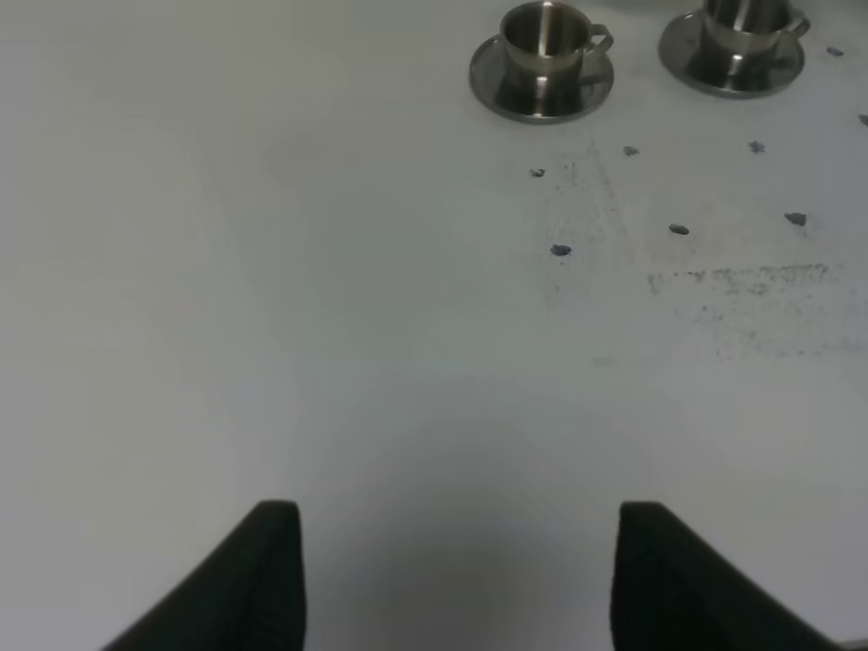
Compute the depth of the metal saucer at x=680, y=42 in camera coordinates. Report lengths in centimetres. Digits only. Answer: 56.0
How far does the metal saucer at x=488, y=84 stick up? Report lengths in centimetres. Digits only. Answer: 1.8
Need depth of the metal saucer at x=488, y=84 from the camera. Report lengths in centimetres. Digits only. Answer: 53.6
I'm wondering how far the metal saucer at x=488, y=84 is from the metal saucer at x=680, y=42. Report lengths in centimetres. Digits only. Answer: 13.7
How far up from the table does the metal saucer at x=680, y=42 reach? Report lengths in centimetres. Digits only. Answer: 1.7
